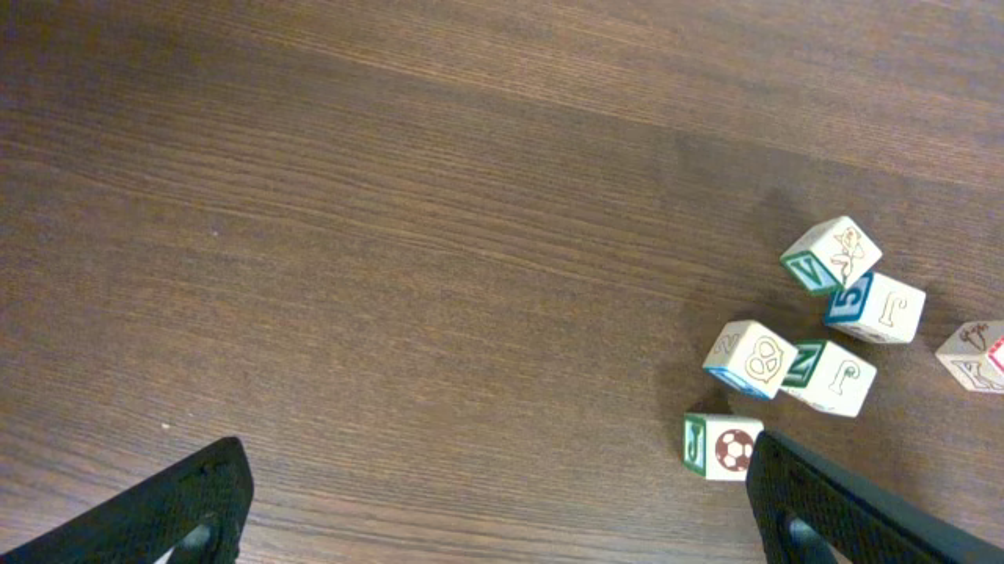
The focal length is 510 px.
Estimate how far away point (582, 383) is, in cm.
29.0
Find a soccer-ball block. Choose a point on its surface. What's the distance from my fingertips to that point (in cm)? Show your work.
Where the fingertips would meet: at (498, 463), depth ~ 9.5 cm
Soccer-ball block: at (719, 436), depth ~ 25.9 cm
Forward = object depth - fingertip depth = 25.9 - 9.5 = 16.4 cm
Right of the fingertips ~ 11.1 cm
Down from the fingertips ~ 4.4 cm
Distance = sqrt(forward**2 + right**2 + down**2) = sqrt(16.4**2 + 11.1**2 + 4.4**2) = 20.3 cm
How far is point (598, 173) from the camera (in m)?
0.308
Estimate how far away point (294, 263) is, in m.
0.291
